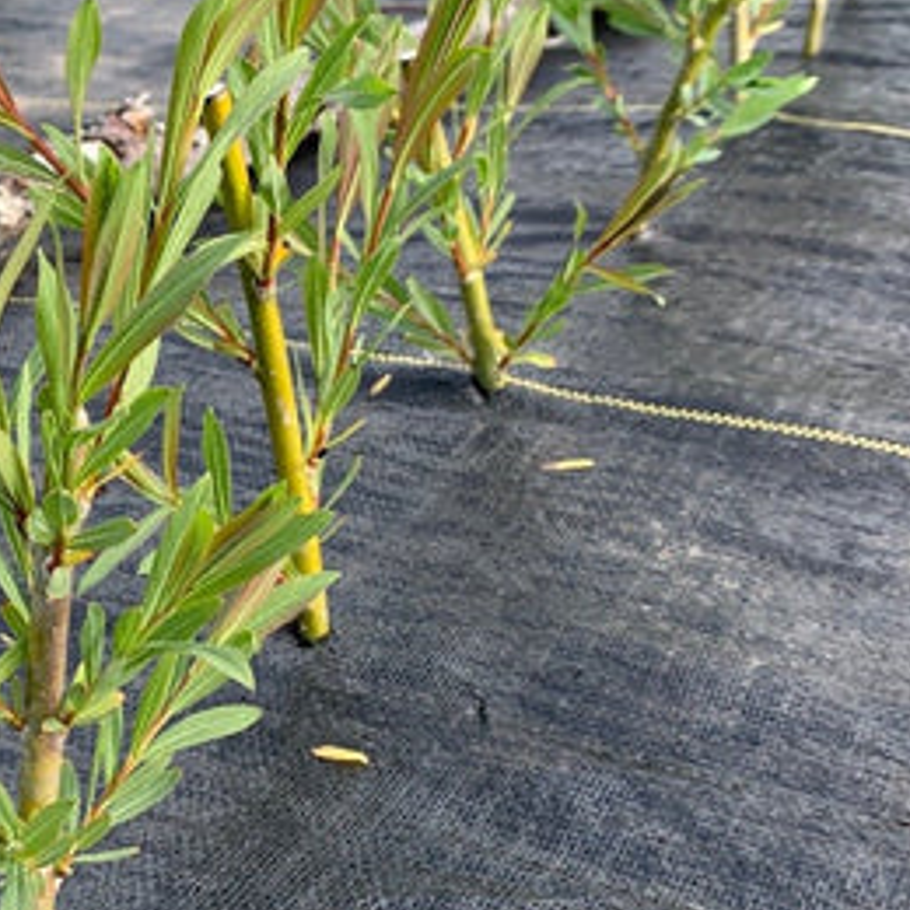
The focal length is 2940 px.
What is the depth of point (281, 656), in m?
1.10
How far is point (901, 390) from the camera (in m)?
1.27
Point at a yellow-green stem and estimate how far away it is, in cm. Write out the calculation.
Pixel: (271, 372)
Opposite edges: (222, 92), (320, 638)
Span in pixels = sqrt((320 - 222)**2 + (638 - 92)**2) = 555 px
Real span ~ 19.4 cm
Depth = focal length * real span / span in pixels = 2940 * 19.4 / 555 = 102.8 cm
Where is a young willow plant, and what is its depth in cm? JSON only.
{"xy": [15, 435], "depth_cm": 85.1}
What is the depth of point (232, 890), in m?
0.98
